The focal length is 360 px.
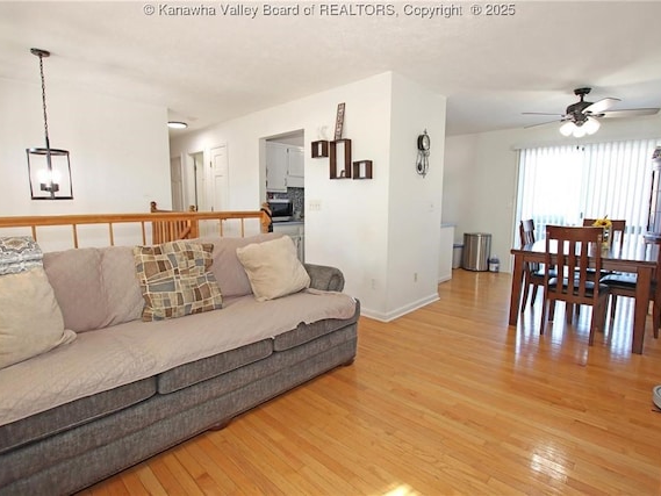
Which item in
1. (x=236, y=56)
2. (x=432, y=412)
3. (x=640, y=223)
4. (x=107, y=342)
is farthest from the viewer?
(x=640, y=223)

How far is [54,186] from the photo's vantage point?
321 cm

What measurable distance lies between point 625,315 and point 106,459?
15.7 feet

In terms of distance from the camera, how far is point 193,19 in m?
2.41

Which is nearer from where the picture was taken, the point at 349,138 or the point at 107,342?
the point at 107,342

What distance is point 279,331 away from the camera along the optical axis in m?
2.08

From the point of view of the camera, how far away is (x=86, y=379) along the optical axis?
1.42m

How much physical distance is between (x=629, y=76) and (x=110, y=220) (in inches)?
185

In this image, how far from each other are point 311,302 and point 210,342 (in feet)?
2.56

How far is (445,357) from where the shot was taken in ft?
9.37

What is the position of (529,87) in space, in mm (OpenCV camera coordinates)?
(2066, -1667, 3769)

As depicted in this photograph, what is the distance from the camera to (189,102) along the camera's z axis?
444 cm

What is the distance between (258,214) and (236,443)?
2265 mm

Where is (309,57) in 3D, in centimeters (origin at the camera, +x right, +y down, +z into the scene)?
(-17, -159, 301)

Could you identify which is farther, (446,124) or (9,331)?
(446,124)

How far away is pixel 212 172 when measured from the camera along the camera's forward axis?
19.3 ft

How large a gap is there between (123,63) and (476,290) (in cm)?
477

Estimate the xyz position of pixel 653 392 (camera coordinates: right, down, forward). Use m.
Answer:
(2.00, 0.89, 2.25)

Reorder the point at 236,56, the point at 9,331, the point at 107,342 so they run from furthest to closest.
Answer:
the point at 236,56 → the point at 107,342 → the point at 9,331

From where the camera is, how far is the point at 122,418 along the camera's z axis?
153 centimetres

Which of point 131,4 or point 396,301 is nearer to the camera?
point 131,4

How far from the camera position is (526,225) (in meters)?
4.16

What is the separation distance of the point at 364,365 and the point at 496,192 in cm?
484
